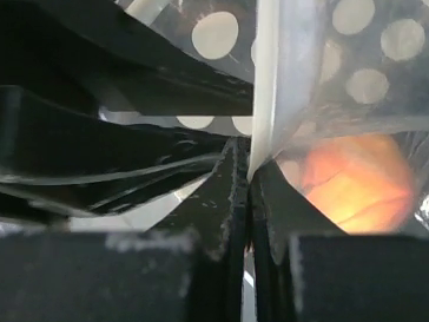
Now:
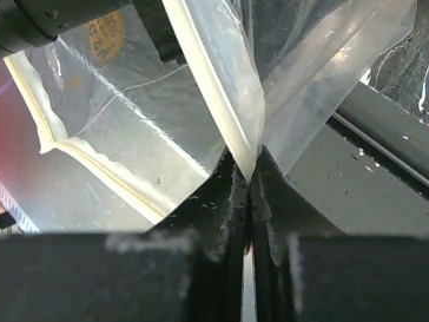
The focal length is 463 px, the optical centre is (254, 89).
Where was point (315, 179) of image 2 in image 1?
hidden
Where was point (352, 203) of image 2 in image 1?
hidden
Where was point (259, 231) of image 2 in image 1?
on the gripper
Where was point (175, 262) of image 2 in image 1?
on the gripper
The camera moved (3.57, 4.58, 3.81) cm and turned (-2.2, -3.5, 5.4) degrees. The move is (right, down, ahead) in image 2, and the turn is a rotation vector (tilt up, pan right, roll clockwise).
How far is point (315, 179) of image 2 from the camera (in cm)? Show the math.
Same point in image 1: hidden, so can't triangulate
Estimated depth ≈ 36.4 cm
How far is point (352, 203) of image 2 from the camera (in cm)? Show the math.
Same point in image 1: hidden, so can't triangulate
Estimated depth ≈ 34.8 cm
